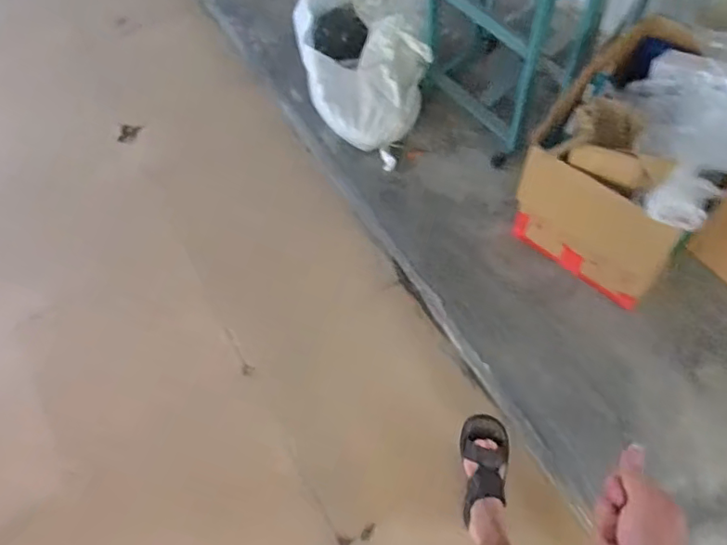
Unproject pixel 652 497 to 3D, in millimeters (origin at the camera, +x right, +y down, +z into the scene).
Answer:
(247, 191, 467)

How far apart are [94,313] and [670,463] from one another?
5.805 ft

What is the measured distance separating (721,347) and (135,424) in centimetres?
180.5

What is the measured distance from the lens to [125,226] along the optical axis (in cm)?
205.8

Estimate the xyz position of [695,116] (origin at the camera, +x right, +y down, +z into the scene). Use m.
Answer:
(0.783, -0.367, 1.227)

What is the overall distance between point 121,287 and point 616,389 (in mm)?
1601

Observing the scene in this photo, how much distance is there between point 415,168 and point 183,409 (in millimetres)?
1155

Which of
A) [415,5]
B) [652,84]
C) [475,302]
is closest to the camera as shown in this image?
[652,84]

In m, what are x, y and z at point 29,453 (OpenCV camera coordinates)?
(-1.030, 0.558, 1.898)

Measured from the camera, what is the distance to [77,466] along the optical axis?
6.290 ft

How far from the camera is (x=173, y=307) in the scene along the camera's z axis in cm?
205.6

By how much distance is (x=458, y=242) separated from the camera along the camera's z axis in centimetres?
157.7

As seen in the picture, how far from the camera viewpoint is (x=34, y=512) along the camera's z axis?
186.1 centimetres

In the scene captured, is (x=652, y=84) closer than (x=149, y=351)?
Yes

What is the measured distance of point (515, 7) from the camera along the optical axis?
67.82 inches

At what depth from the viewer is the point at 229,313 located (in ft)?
6.945

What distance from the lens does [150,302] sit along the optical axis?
2.034m

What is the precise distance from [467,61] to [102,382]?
163.2cm

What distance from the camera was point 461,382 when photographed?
1.500 meters

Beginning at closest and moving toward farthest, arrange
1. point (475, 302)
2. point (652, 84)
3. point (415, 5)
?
1. point (652, 84)
2. point (475, 302)
3. point (415, 5)

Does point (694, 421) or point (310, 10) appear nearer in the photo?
point (694, 421)

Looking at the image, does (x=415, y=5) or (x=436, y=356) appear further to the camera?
(x=415, y=5)

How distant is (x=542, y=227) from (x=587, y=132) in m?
0.393
